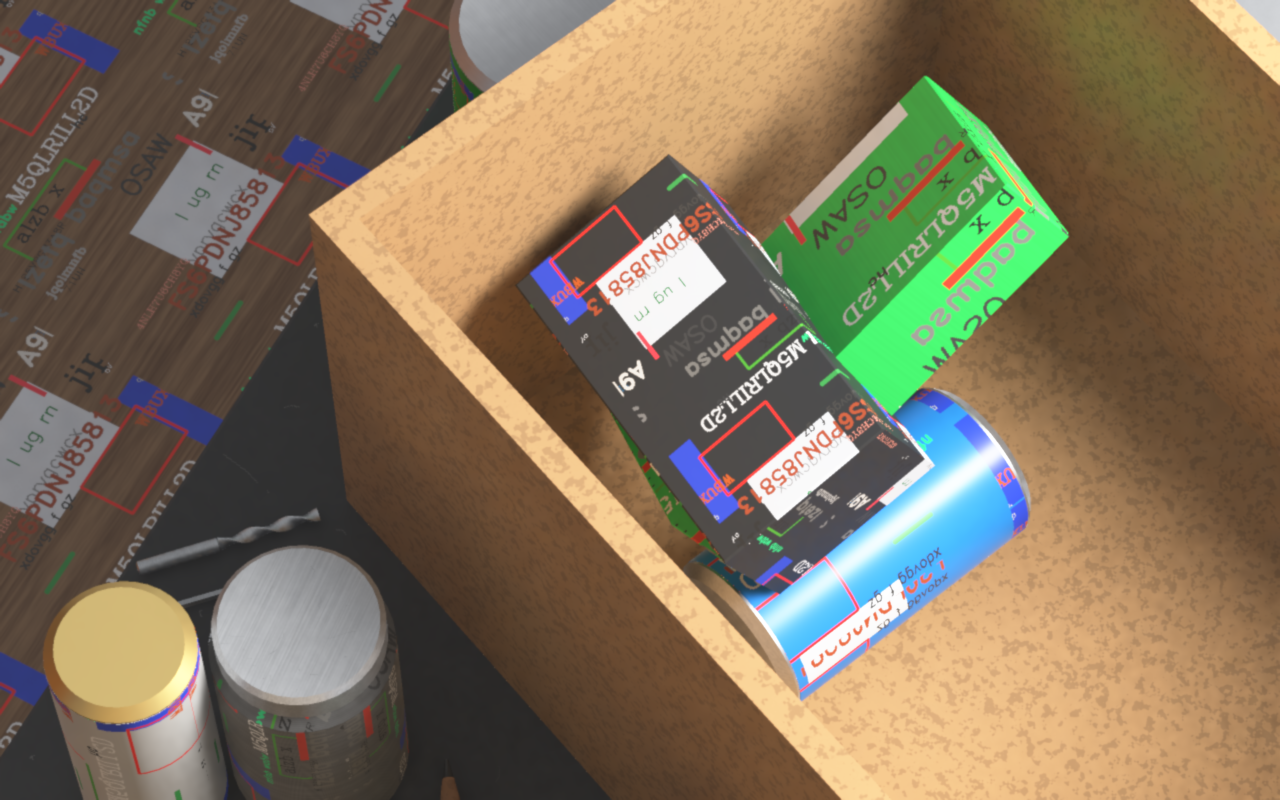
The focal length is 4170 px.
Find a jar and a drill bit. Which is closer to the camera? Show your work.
Jar: at (308, 679), depth ≈ 143.4 cm
Drill bit: at (220, 543), depth ≈ 158.7 cm
Depths: 143.4 < 158.7
Closer to the camera: jar
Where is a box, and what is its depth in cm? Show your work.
Pixel: (721, 377)
Opposite edges: (595, 217), (847, 537)
Apparent span = √((847 − 595)² + (537 − 217)²) = 407 px
Actual span ≈ 14.6 cm
Depth = focal length × actual span / apparent span = 4170 × 14.6 / 407 = 149.6 cm
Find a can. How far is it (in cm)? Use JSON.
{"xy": [883, 551], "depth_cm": 152.0}
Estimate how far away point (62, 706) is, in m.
1.425
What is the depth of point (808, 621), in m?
1.510
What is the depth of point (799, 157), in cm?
162.5
